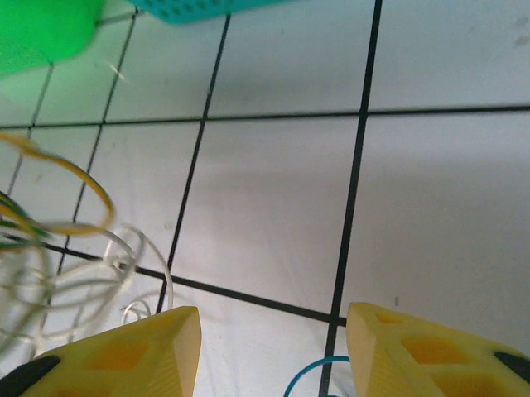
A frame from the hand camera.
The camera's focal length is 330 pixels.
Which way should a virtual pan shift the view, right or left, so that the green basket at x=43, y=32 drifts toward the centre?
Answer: left
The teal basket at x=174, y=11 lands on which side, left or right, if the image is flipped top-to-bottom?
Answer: left
